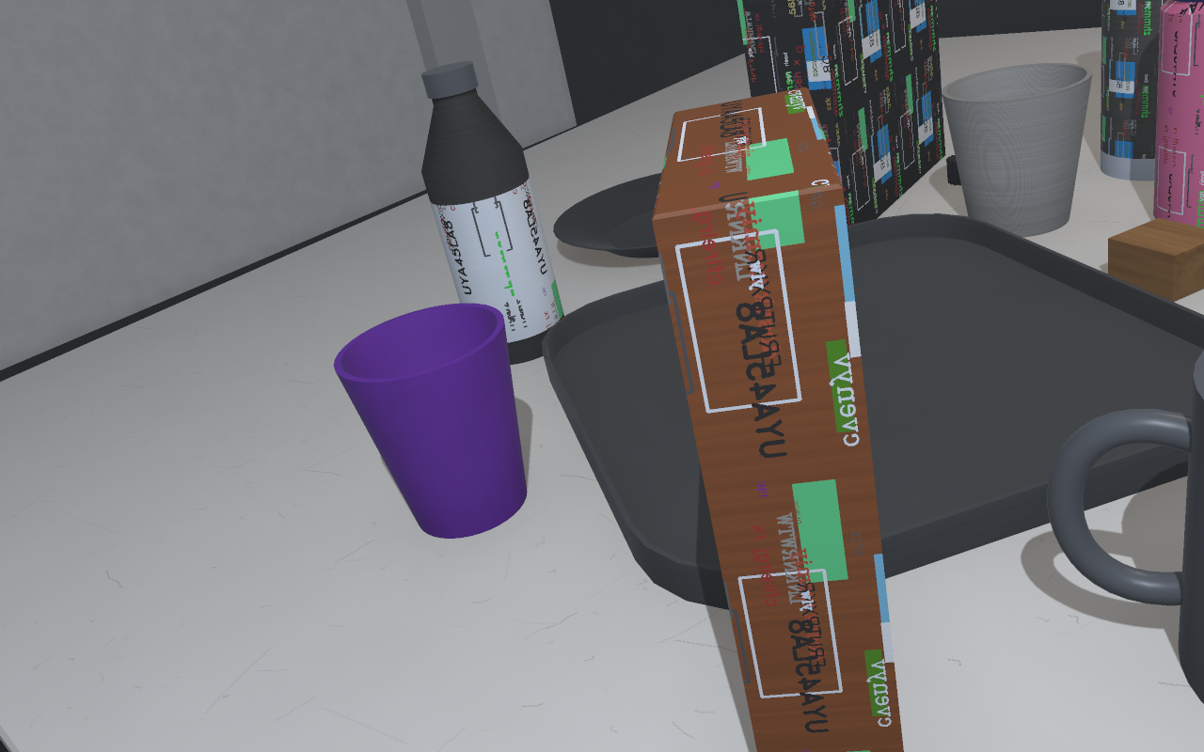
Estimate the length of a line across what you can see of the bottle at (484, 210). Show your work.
Actual span ≈ 17.7 cm
Endpoints: (447, 65), (524, 362)
Span in the image = √((524 - 447)² + (362 - 65)²) = 307 px
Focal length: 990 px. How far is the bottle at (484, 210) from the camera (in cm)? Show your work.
Distance from the camera = focal length × actual span / span in the image = 990 × 17.7 / 307 = 57.1 cm
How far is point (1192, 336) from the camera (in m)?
0.459
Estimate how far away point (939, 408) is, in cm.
45.7
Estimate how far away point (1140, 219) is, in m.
0.604
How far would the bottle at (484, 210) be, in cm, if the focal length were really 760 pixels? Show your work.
Distance from the camera = focal length × actual span / span in the image = 760 × 17.7 / 307 = 43.8 cm
